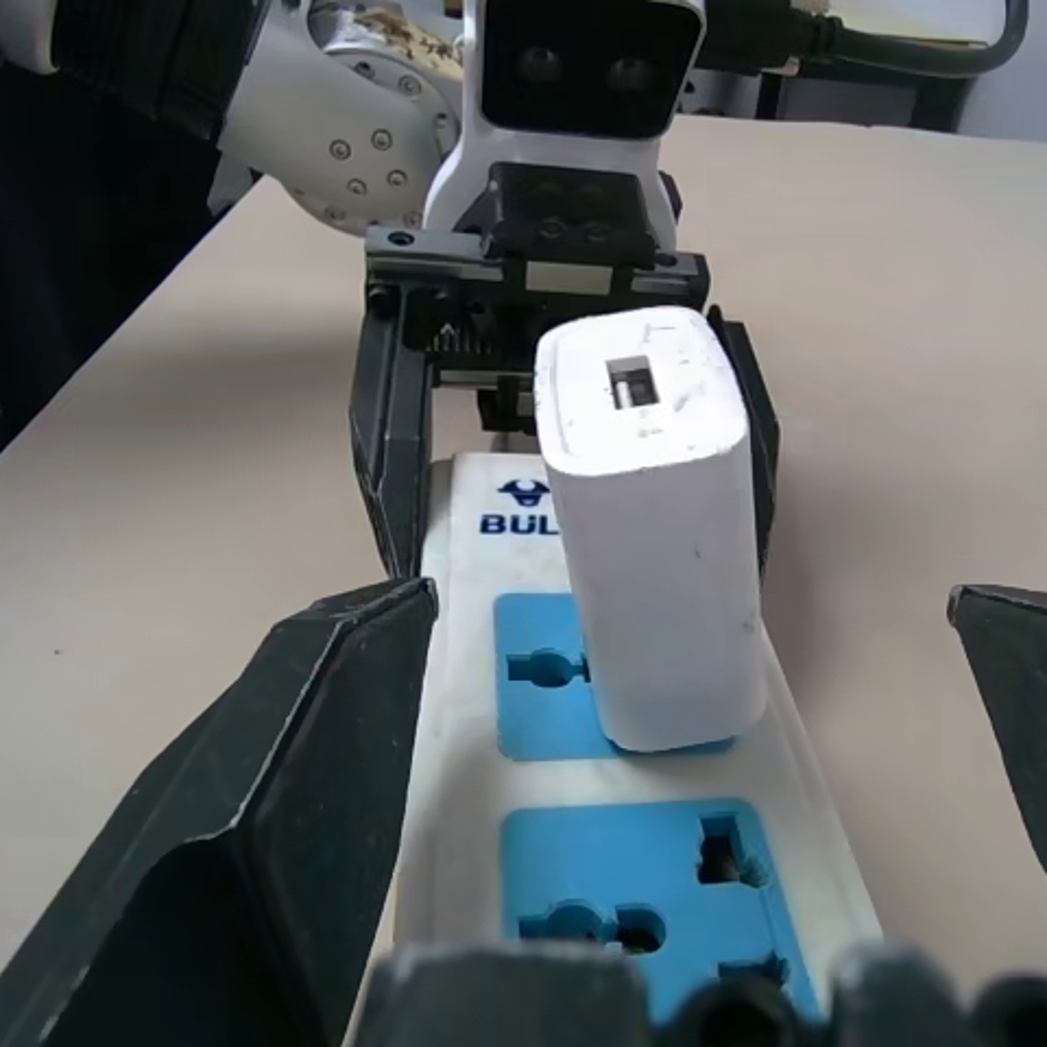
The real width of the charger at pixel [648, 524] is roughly 2.3 cm.
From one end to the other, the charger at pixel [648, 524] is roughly 6.0 cm.
